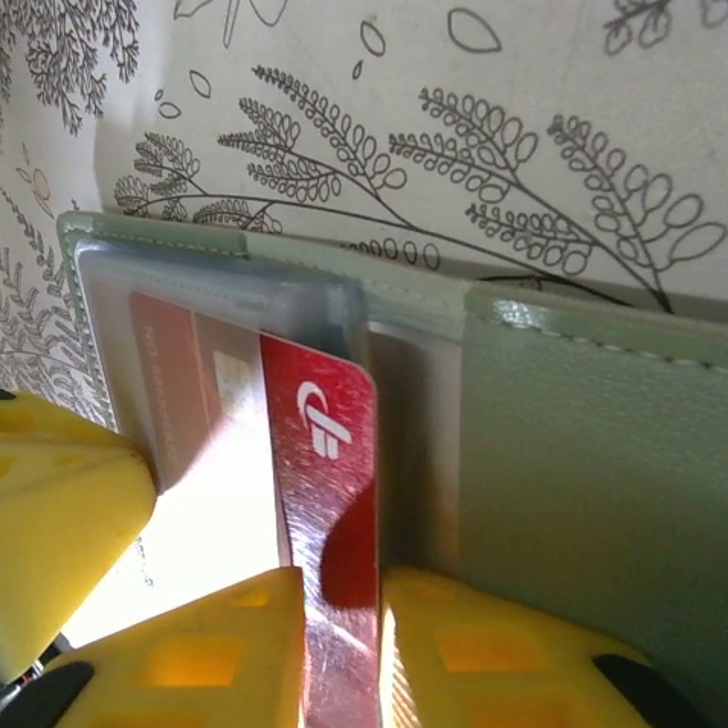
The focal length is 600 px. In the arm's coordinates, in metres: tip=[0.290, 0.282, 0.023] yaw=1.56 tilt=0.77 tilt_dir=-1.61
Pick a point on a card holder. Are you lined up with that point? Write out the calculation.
Card holder: at (632, 458)
Spot straight below the gripper: (340, 592)
Offset right in the picture: about 0.036 m
Offset up in the picture: about 0.036 m
Picture right, in the arm's axes = (cos(yaw), sin(yaw)) = (cos(1.56), sin(1.56)) = (0.011, 1.000)
Picture up, in the arm's axes = (-sin(yaw), cos(yaw)) = (-1.000, 0.011)
Move = offset right * picture right + offset up * picture up = 0.036 * (0.011, 1.000) + 0.036 * (-1.000, 0.011) = (-0.036, 0.036) m
Goal = tip + move = (0.290, 0.282) + (-0.036, 0.036) = (0.254, 0.318) m
Distance to move = sqrt((-0.036)^2 + 0.036^2) = 0.051 m
Lined up (within 0.02 m)? 0.051 >= 0.02, so no
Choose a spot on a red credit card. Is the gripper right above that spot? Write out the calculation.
Red credit card: at (331, 420)
Spot straight below the gripper: (340, 592)
Offset right in the picture: about 0.002 m
Offset up in the picture: about 0.033 m
Picture right, in the arm's axes = (cos(yaw), sin(yaw)) = (cos(1.56), sin(1.56)) = (0.011, 1.000)
Picture up, in the arm's axes = (-sin(yaw), cos(yaw)) = (-1.000, 0.011)
Move = offset right * picture right + offset up * picture up = 0.002 * (0.011, 1.000) + 0.033 * (-1.000, 0.011) = (-0.033, 0.002) m
Goal = tip + move = (0.290, 0.282) + (-0.033, 0.002) = (0.257, 0.284) m
Distance to move = sqrt((-0.033)^2 + 0.002^2) = 0.033 m
Lined up (within 0.02 m)? 0.033 >= 0.02, so no
